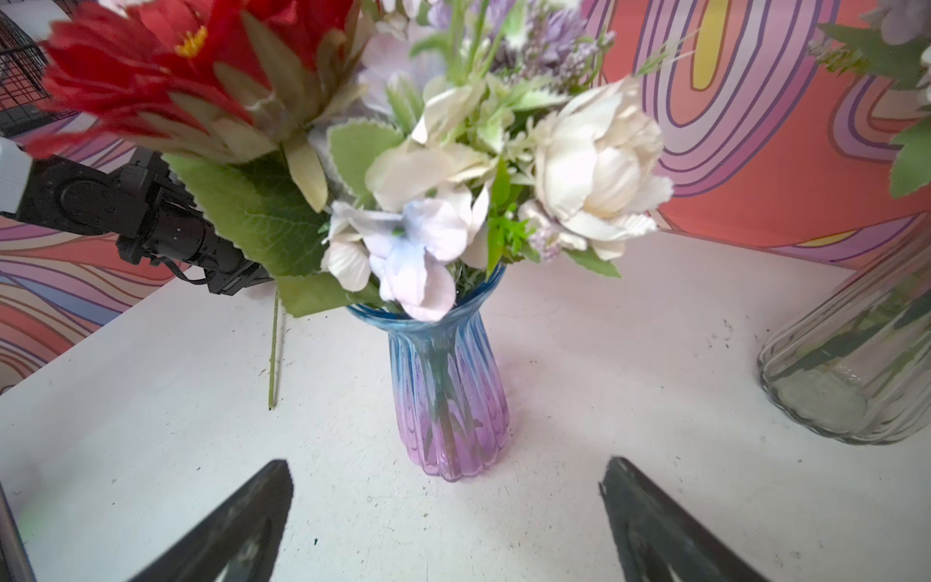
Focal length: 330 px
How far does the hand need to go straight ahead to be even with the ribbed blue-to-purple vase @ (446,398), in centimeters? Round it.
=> 11 cm.
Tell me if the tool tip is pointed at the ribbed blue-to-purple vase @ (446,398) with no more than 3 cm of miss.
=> No.
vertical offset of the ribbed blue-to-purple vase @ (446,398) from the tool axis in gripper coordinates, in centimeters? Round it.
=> 8 cm down.
